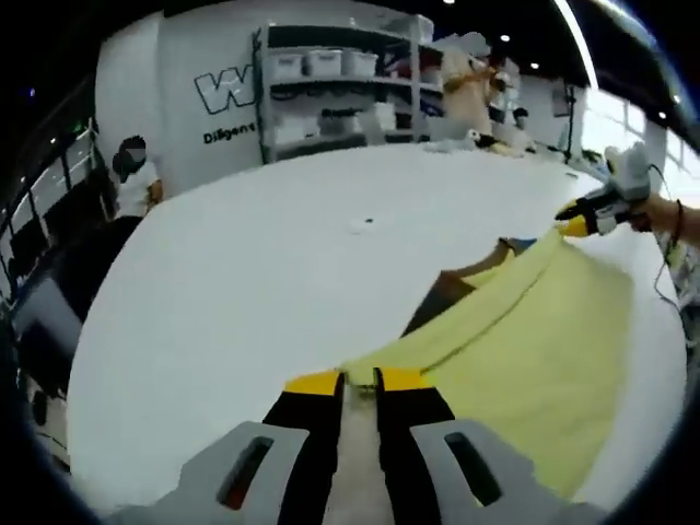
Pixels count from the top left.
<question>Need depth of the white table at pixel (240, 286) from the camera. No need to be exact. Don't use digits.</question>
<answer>twenty-two centimetres</answer>
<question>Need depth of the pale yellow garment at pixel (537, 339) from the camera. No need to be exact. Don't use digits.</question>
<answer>thirteen centimetres</answer>
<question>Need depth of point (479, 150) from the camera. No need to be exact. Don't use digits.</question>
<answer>ninety-two centimetres</answer>
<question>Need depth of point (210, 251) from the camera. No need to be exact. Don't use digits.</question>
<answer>twenty-eight centimetres</answer>
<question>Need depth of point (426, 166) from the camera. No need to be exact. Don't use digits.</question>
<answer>fifty-seven centimetres</answer>
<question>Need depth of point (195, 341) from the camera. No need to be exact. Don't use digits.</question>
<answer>sixteen centimetres</answer>
